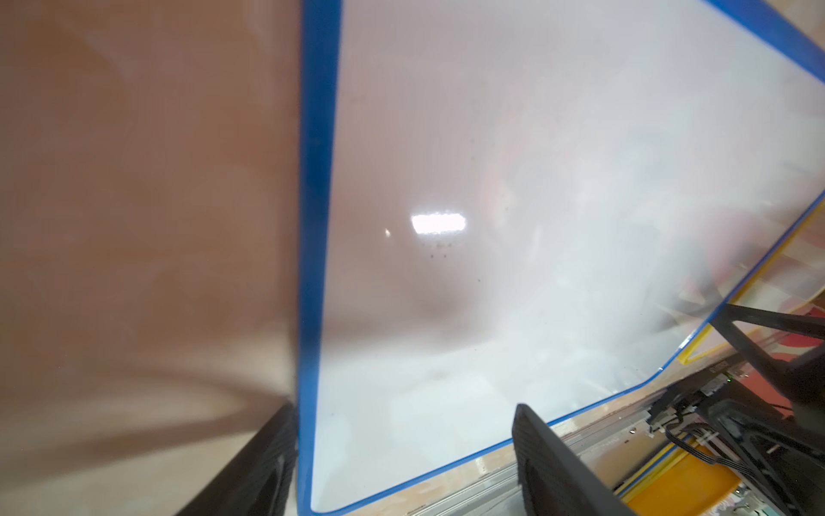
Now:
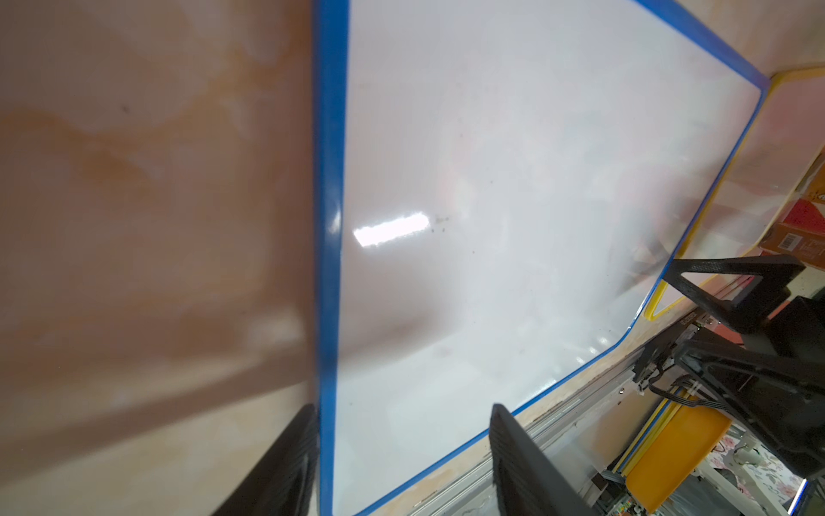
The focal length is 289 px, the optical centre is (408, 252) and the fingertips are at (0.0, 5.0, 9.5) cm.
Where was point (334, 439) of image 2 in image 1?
[314, 436]
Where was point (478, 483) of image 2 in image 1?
[467, 502]
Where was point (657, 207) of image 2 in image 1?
[717, 248]
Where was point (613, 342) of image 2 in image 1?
[638, 382]
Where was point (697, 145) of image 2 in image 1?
[785, 189]
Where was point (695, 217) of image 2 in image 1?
[758, 265]
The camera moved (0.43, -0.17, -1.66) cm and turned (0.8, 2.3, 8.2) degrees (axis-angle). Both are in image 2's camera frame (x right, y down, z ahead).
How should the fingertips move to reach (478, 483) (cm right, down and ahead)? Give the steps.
Match in image 1: (467, 502)
Lens distortion: small, but non-square pixels can throw off triangulation
Estimated depth ≈ 26.5 cm
Right of the camera ≈ 6.5 cm
Down from the camera ≈ 19.8 cm
From the fingertips = (right, down, depth) - fingertips = (6.5, 19.8, 26.5) - (0.0, 5.0, 9.5) = (6.5, 14.8, 17.0) cm
Between the fingers? no
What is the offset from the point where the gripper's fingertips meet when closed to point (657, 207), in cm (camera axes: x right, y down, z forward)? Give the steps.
Match in image 1: (717, 248)
Lens distortion: small
Corrected for the turn = (717, 248) rotated by (-0.8, -2.3, -8.2) degrees = (690, 211)
Parallax in x = 690 - 657 = 33 px
Pixels from centre = 690 - 408 = 282 px
Depth = (focal length · move right - pixels from centre · move ahead) / parallax = (289 · 0.43 - 282 · (-1.66)) / 33 = (124.27 - (-468.12)) / 33 = 592.39 / 33 = 18.0 cm
Right of the camera ≈ 15.6 cm
Down from the camera ≈ -2.6 cm
From the fingertips = (right, down, depth) - fingertips = (15.6, -2.6, 18.0) - (0.0, 5.0, 9.5) = (15.6, -7.6, 8.5) cm
Between the fingers? no
